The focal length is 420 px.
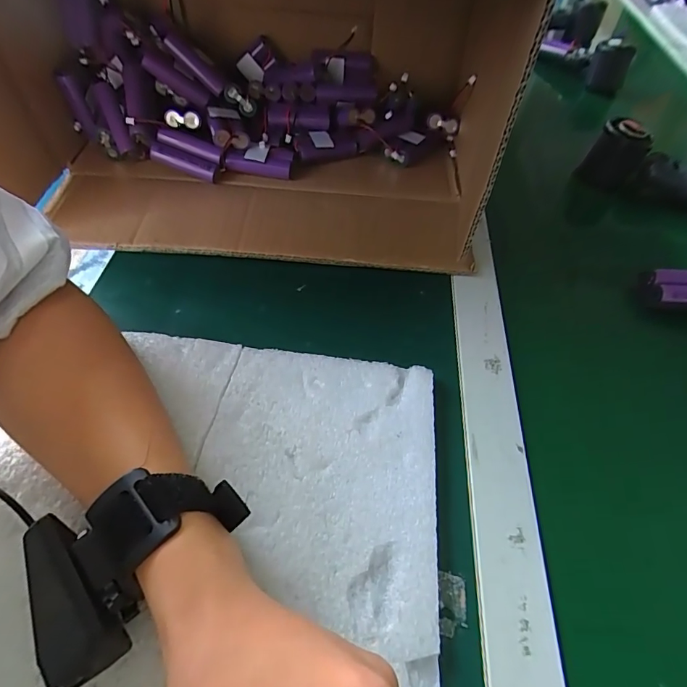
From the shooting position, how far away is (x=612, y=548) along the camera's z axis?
31.86 inches

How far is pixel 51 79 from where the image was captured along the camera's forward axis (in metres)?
0.393

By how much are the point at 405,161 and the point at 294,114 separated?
131 millimetres

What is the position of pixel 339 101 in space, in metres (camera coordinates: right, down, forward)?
(-0.004, -0.263, 0.459)

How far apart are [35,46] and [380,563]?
1.659ft

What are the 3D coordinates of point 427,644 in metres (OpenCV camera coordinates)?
(0.042, 0.151, 0.212)

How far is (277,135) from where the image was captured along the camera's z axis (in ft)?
1.483

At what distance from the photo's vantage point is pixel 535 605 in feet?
0.768

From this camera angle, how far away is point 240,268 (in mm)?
373

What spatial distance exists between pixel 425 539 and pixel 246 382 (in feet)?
0.495

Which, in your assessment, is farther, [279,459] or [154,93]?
[154,93]

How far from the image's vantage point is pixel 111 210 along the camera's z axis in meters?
0.404

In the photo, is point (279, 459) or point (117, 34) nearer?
point (279, 459)

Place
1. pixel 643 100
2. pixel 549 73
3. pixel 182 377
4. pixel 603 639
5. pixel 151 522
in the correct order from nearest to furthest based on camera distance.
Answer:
pixel 151 522 → pixel 182 377 → pixel 549 73 → pixel 603 639 → pixel 643 100

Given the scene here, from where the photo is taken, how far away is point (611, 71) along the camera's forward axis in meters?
0.647

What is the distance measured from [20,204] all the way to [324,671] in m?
0.276

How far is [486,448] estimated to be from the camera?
0.288 meters

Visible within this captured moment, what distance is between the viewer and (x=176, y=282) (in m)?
0.352

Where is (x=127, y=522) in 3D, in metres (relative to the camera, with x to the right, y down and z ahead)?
(-0.092, 0.076, 0.180)

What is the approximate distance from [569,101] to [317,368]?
0.693 m

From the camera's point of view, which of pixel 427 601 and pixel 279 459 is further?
pixel 279 459

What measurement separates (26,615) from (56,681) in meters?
0.052

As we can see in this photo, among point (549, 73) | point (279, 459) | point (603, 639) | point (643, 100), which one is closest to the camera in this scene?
point (279, 459)
